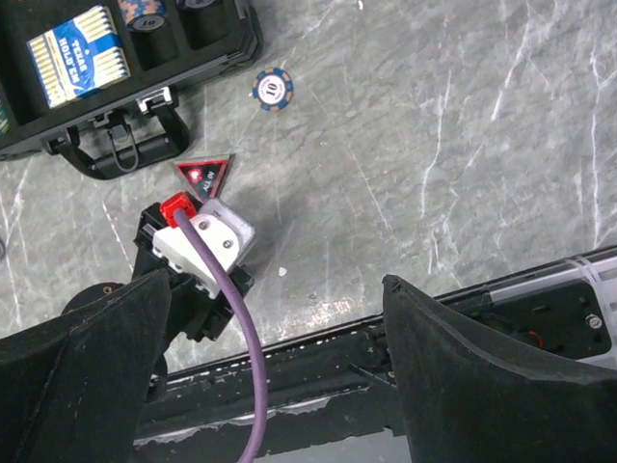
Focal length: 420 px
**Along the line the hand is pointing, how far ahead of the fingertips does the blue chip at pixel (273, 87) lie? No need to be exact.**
Around 0.28 m.

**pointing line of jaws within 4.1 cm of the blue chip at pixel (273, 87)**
No.

